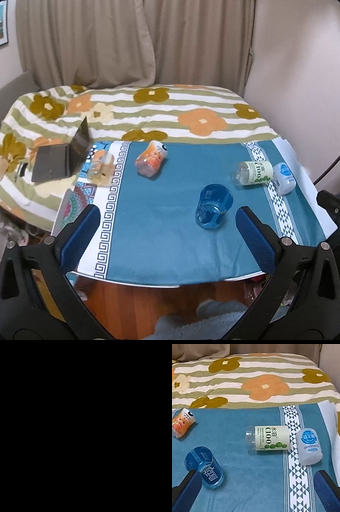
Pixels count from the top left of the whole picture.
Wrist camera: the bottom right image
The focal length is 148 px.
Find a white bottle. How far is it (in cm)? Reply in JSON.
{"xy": [309, 445], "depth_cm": 32.3}
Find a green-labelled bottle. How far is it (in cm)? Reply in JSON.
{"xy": [271, 439], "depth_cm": 34.6}
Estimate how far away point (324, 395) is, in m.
0.77
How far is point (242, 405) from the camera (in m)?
0.80
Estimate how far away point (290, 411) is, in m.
0.48
